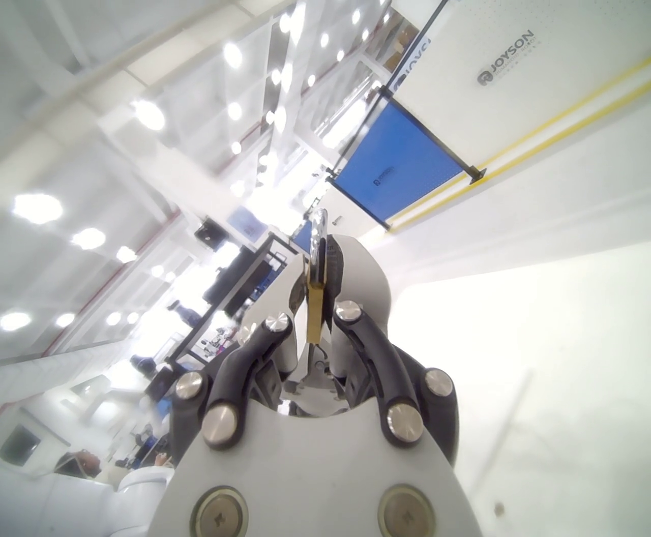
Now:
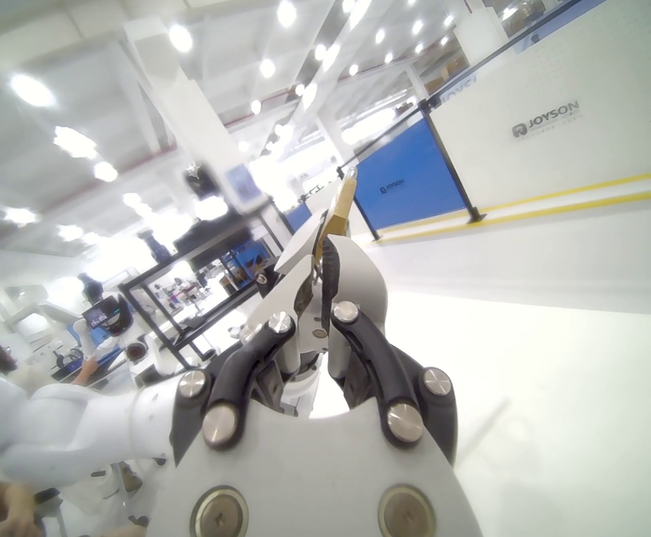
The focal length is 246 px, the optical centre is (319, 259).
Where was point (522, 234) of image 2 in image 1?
[527, 176]
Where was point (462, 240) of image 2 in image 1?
[468, 203]
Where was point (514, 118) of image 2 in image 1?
[476, 67]
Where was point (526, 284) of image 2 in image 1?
[548, 226]
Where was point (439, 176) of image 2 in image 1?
[425, 149]
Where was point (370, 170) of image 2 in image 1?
[359, 166]
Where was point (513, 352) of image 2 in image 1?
[526, 320]
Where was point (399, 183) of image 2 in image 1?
[390, 170]
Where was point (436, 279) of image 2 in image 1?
[458, 251]
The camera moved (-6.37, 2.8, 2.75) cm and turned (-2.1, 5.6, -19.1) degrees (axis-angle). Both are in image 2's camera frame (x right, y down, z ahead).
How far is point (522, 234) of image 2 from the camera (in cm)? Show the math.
In image 1: (527, 176)
Lens distortion: too large to triangulate
Estimated depth ≈ 161.5 cm
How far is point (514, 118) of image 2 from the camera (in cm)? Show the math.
In image 1: (476, 67)
Lens distortion: too large to triangulate
Estimated depth ≈ 160.0 cm
